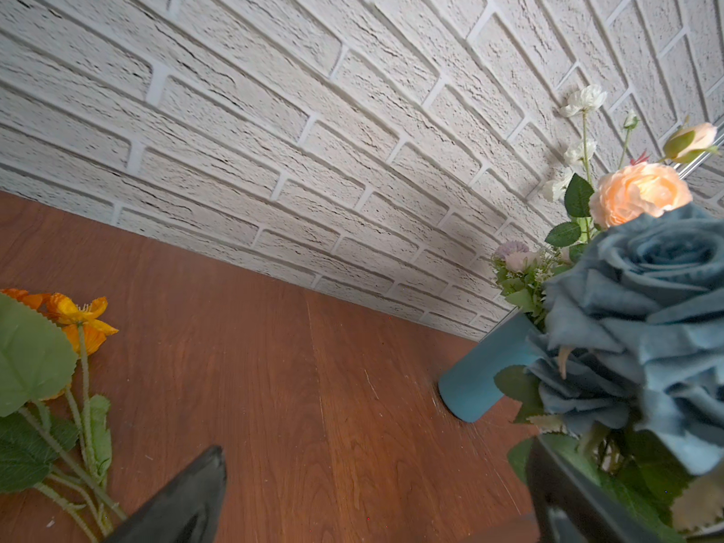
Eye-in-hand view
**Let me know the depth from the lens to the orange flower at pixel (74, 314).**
0.288 m, roughly.

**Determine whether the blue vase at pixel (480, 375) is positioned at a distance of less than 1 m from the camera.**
yes

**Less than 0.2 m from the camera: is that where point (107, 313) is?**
no

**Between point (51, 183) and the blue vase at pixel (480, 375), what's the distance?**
It comes to 0.676 m.

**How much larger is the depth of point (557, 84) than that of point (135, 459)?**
Just about 0.216 m.

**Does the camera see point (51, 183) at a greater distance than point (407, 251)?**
no

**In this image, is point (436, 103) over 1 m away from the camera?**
no

